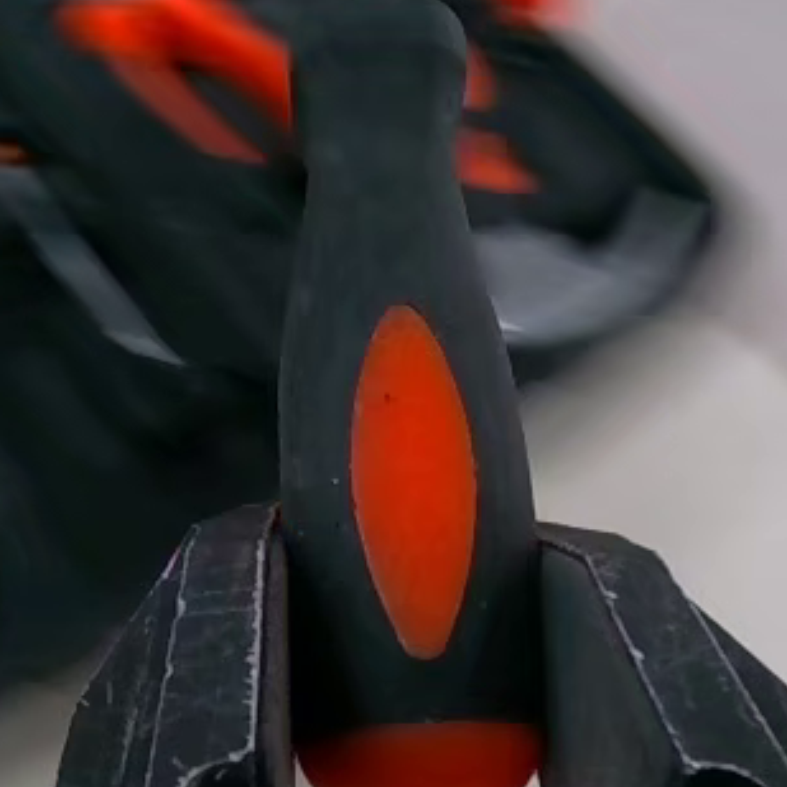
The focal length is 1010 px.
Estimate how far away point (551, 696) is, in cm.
8.9
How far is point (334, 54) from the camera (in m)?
0.11
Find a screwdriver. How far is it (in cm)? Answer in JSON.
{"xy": [408, 513], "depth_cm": 9.2}
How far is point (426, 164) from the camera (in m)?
0.10
